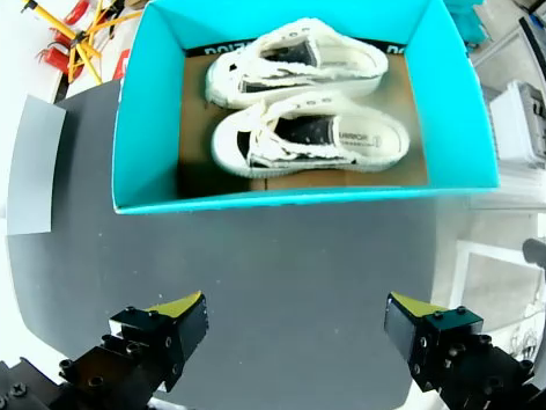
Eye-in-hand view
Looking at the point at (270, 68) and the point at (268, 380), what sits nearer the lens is the point at (270, 68).
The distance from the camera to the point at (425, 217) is 32.8 cm.
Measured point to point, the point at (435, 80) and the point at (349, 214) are 23.9 cm apart.
